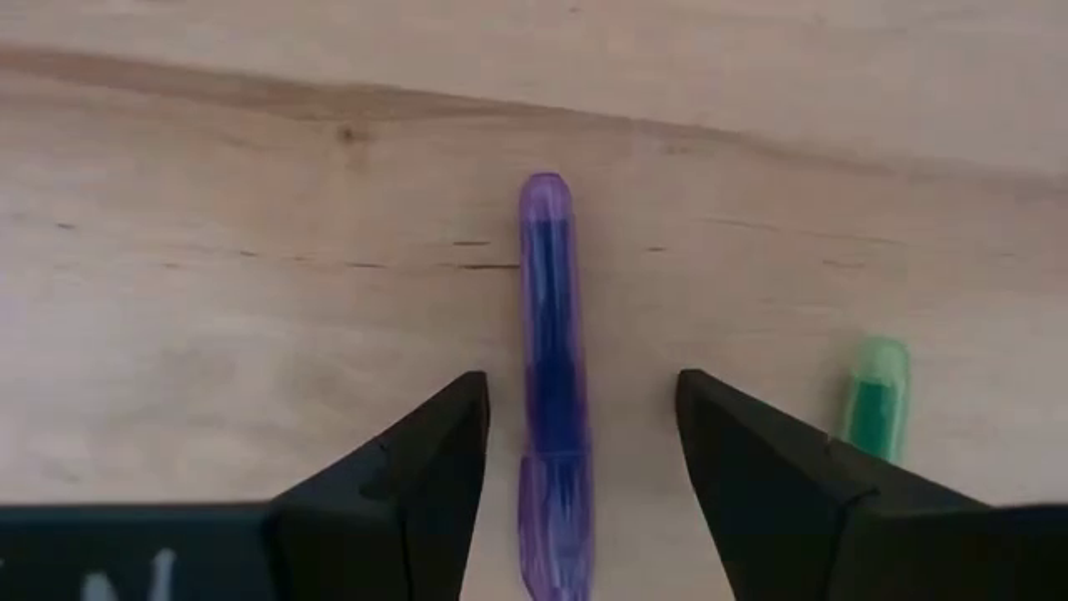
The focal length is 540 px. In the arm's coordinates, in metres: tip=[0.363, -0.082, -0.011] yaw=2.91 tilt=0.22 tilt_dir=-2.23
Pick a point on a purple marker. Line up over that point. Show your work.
Purple marker: at (554, 469)
Spot straight below the gripper: (588, 399)
Error right in the picture ~ -0.007 m
Error up in the picture ~ -0.013 m
Picture right, in the arm's axes = (cos(yaw), sin(yaw)) = (cos(2.91), sin(2.91)) = (-0.973, 0.230)
Picture up, in the arm's axes = (-sin(yaw), cos(yaw)) = (-0.230, -0.973)
Move = error right * picture right + error up * picture up = -0.007 * (-0.973, 0.230) + (-0.013) * (-0.230, -0.973) = (0.010, 0.011) m
Target = tip + move = (0.363, -0.082) + (0.010, 0.011) = (0.373, -0.071) m
Length of the move = sqrt(0.010**2 + 0.011**2) = 0.015 m
Lined up to begin with (within 0.02 m)? 0.015 < 0.02, so yes
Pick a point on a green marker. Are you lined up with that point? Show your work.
Green marker: at (876, 409)
Spot straight below the gripper: (588, 399)
Error right in the picture ~ 0.059 m
Error up in the picture ~ -0.002 m
Picture right, in the arm's axes = (cos(yaw), sin(yaw)) = (cos(2.91), sin(2.91)) = (-0.973, 0.230)
Picture up, in the arm's axes = (-sin(yaw), cos(yaw)) = (-0.230, -0.973)
Move = error right * picture right + error up * picture up = 0.059 * (-0.973, 0.230) + (-0.002) * (-0.230, -0.973) = (-0.057, 0.016) m
Target = tip + move = (0.363, -0.082) + (-0.057, 0.016) = (0.306, -0.066) m
Length of the move = sqrt((-0.057)**2 + 0.016**2) = 0.059 m
Lined up (within 0.02 m)? 0.059 >= 0.02, so no
